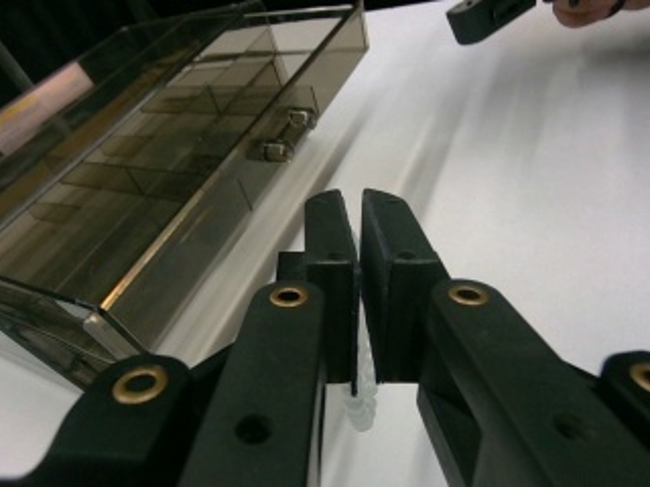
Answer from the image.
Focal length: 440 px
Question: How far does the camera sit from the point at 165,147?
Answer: About 9.1 in.

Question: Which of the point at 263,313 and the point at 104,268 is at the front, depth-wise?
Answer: Pretty sure it's the point at 263,313.

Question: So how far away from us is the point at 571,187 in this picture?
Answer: Looks like 9.5 in.

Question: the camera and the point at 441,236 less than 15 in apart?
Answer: Yes

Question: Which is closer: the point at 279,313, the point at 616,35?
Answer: The point at 279,313, it seems.

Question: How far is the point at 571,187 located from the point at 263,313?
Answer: Close to 8.9 in.

